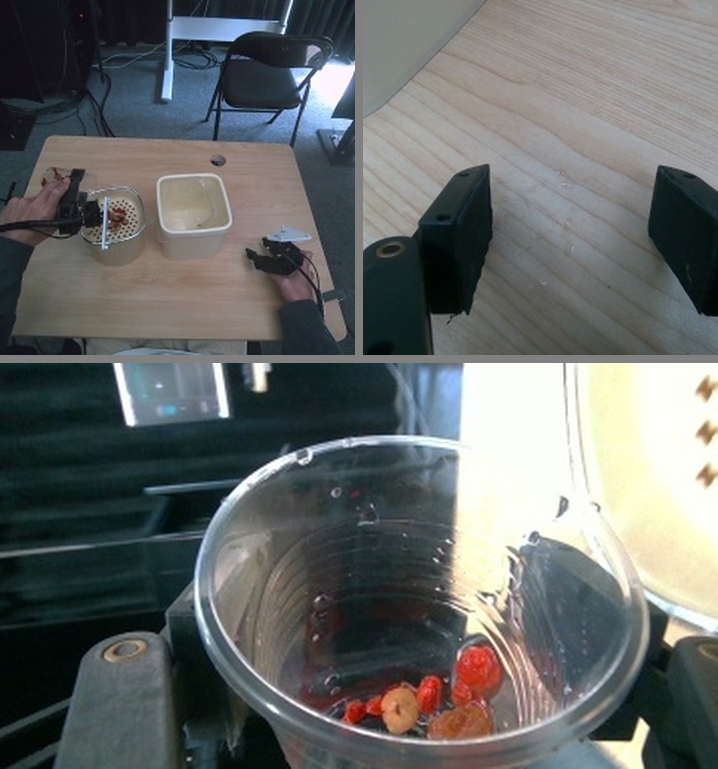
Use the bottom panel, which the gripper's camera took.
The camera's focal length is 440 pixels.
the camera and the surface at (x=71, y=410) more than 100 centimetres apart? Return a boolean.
true
